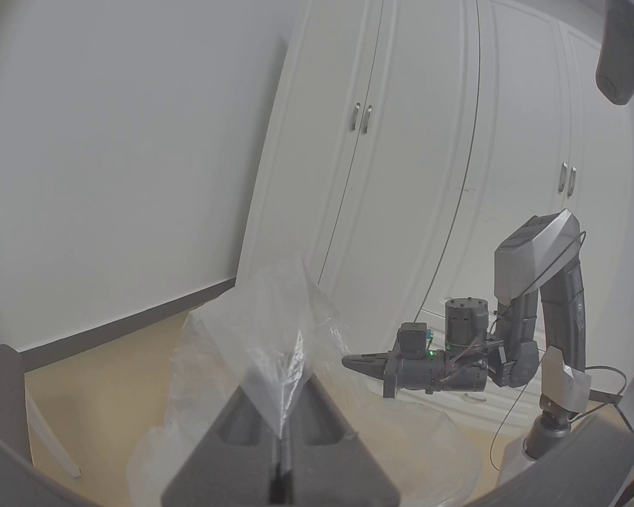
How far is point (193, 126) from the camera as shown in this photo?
0.74 m

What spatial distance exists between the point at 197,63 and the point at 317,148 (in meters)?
0.58

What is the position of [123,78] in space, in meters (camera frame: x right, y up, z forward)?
(-0.560, 0.528, 0.409)

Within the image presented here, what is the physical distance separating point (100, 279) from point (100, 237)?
0.520ft

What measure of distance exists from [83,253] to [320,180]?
0.89m

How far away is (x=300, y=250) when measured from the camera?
93.1 cm

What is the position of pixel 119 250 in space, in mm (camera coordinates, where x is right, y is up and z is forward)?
(-696, 2, 623)

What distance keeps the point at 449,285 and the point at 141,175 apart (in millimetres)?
1147

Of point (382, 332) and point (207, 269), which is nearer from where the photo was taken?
point (382, 332)

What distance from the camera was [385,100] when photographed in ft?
2.37

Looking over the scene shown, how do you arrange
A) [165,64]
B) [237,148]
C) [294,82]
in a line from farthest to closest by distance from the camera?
[237,148] → [294,82] → [165,64]

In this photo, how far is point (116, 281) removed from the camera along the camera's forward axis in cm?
64.6

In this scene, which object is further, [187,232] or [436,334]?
[187,232]

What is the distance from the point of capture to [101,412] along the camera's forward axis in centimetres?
41.1

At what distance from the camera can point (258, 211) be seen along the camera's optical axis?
0.97 metres

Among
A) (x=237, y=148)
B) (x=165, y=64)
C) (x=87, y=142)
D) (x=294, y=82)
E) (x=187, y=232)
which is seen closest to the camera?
(x=87, y=142)

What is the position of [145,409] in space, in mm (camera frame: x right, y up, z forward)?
(-507, -506, 505)

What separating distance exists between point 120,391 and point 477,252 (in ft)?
4.20

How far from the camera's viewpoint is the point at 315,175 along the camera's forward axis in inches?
33.80

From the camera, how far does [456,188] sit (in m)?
0.71

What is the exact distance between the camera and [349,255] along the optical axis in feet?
2.85

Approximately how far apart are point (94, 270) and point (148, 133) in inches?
20.23
